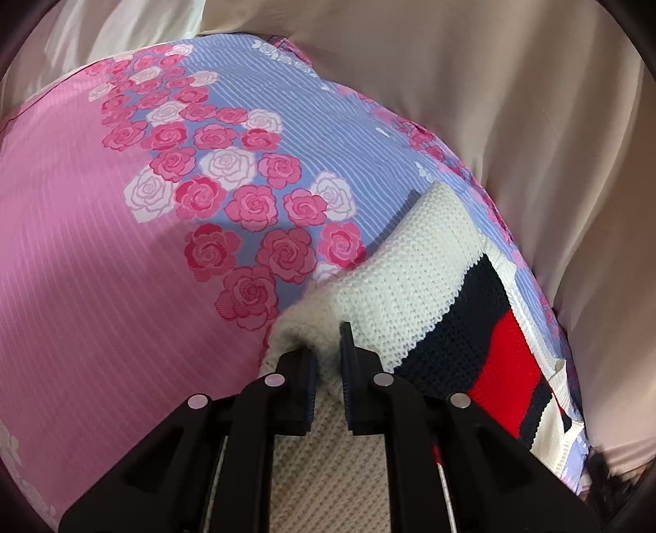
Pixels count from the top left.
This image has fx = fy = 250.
Find the depth of the surface at (511, 199). Give it in metres. Reply in plain English.

The camera is 0.295 m from the surface at (511, 199).

the depth at the surface at (312, 336), in metres? Reply in plain English.

Somewhere near 0.104 m.

Give me the depth of the surface at (370, 439). Give it in metres. Reply in plain English.

That's 0.112 m.

What is the distance between the camera and the surface at (418, 402), in metres? Reply in plain English.

It's about 0.067 m away.

